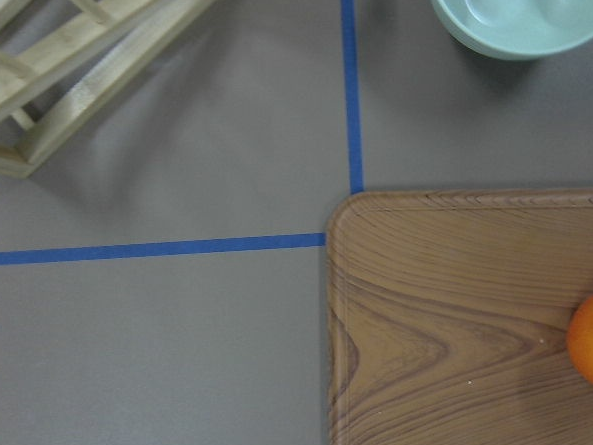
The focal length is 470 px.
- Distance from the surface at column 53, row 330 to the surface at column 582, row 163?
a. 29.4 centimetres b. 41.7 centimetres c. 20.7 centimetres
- b
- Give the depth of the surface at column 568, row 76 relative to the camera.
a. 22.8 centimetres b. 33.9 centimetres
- b
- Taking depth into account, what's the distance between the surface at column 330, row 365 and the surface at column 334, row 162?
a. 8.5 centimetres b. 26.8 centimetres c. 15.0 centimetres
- c
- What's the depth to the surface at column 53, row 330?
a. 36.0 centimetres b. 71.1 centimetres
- a
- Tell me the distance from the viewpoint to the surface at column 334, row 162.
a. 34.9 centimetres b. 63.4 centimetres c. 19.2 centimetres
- a
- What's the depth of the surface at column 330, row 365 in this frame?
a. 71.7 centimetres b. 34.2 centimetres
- b
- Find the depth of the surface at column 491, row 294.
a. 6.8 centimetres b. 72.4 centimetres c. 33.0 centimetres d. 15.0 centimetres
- c
